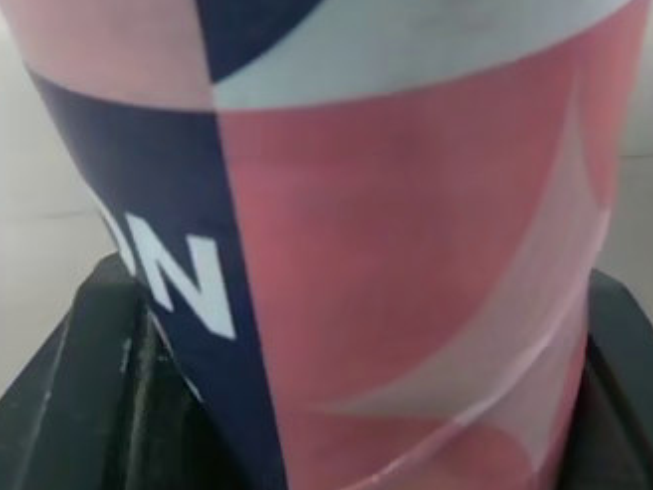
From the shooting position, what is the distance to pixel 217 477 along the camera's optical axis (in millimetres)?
67

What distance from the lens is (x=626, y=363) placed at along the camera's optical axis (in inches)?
2.60

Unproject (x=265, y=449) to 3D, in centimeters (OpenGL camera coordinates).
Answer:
(-0.5, -1.5, -6.0)

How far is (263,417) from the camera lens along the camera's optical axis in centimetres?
5.8

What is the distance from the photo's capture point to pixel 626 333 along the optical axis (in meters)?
0.069

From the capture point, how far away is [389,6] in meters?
0.043

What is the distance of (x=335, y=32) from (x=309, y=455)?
32 millimetres

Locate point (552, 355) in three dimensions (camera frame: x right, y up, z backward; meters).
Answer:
(0.017, -0.008, -0.061)

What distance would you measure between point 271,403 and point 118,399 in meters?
0.012

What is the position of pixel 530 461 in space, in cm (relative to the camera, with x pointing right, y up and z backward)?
(1.6, -1.7, -6.5)

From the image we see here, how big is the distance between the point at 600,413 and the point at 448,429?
1.4cm

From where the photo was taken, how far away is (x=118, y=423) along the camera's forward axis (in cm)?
5.8

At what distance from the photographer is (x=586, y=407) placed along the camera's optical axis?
0.067 m

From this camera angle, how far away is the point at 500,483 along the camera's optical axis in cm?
6.4

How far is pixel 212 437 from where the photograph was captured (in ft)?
0.218
